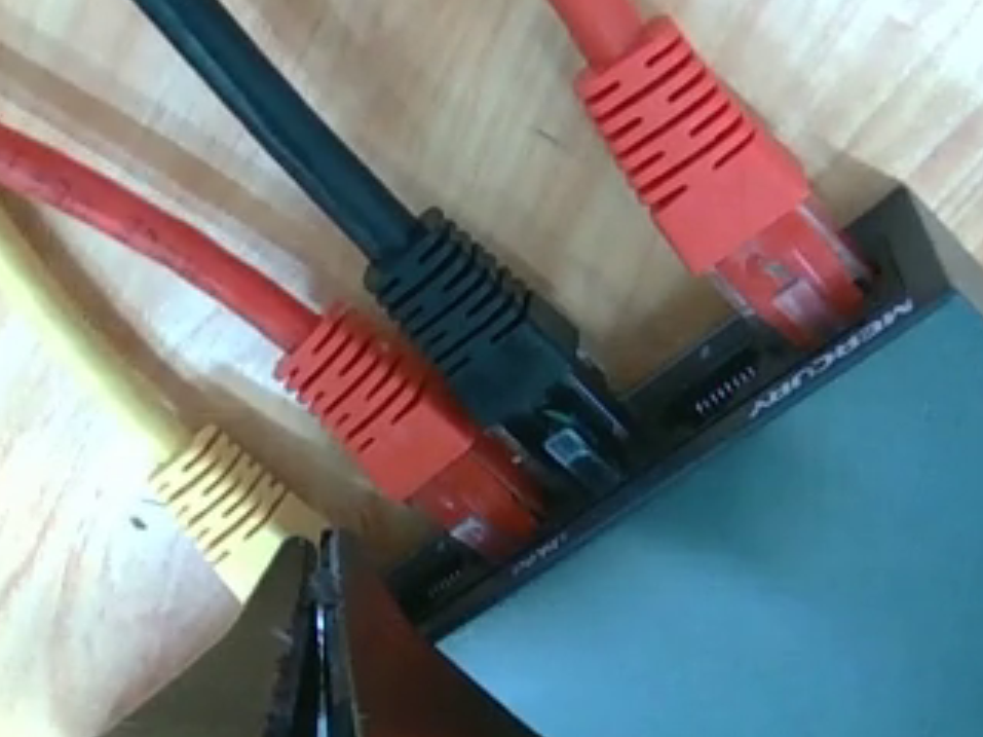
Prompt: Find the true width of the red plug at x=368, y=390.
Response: About 1.3 cm

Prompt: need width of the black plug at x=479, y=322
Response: About 1.4 cm

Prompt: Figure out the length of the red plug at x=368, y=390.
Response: About 3.4 cm

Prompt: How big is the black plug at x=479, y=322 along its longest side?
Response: About 3.4 cm

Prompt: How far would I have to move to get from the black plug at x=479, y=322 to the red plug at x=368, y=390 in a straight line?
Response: About 1.5 cm

